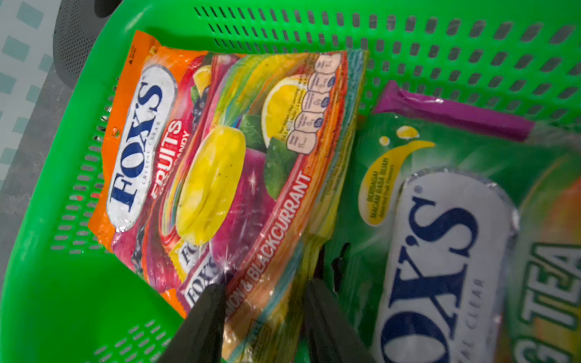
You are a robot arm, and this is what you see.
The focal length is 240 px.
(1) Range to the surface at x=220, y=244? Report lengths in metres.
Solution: 0.103
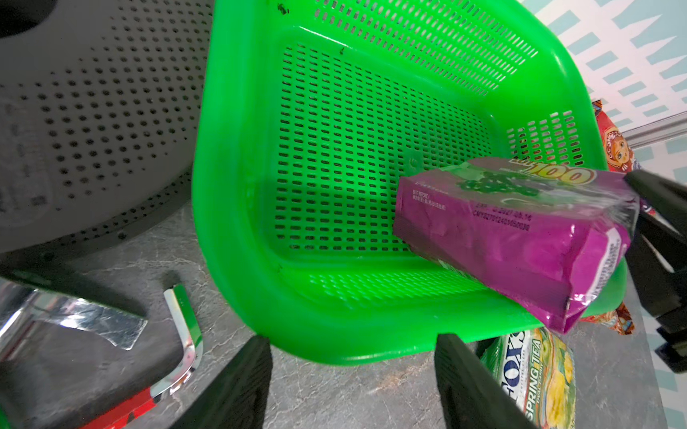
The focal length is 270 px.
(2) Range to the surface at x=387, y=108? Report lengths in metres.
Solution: 0.277
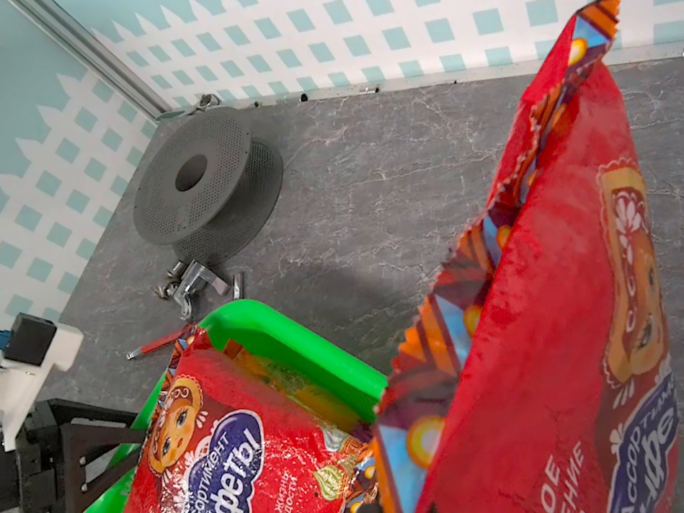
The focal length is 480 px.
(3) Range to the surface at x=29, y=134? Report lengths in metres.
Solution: 0.826
